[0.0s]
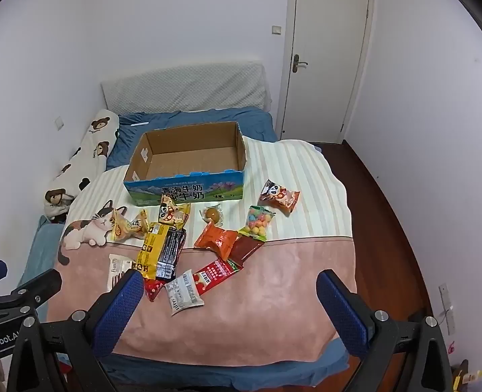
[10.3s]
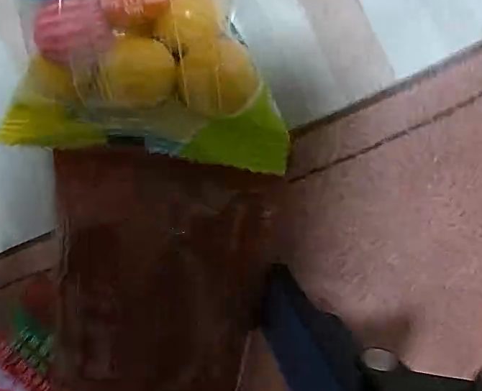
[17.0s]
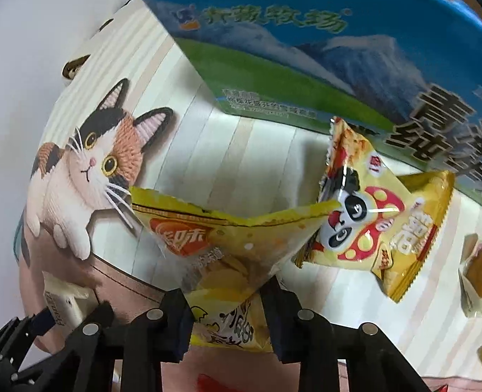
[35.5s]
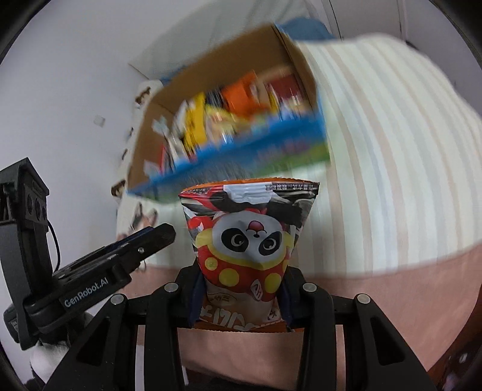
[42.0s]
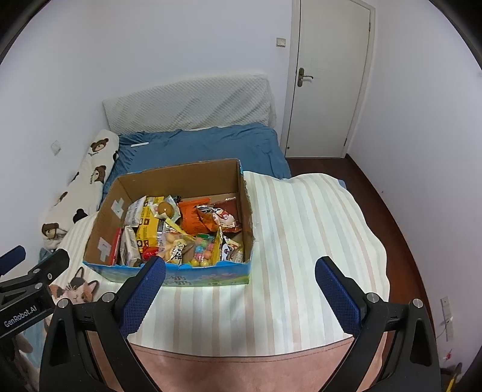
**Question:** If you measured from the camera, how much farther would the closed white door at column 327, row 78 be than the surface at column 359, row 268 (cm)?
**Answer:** 98 cm

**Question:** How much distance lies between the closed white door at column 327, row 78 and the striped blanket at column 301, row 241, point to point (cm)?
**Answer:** 171 cm

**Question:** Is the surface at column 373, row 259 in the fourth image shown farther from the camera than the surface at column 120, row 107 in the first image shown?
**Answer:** Nope

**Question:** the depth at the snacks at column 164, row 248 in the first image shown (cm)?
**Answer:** 44 cm

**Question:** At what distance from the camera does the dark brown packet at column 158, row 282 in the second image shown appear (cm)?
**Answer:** 11 cm

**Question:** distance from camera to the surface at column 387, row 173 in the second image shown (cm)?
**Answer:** 11 cm

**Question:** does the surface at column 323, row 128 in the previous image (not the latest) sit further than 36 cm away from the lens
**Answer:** Nope

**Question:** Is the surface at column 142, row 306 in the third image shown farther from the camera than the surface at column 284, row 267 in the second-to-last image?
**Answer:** Yep

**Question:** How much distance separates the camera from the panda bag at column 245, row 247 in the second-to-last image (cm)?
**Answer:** 8 cm

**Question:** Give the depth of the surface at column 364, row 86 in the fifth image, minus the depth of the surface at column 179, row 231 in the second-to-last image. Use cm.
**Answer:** 93 cm

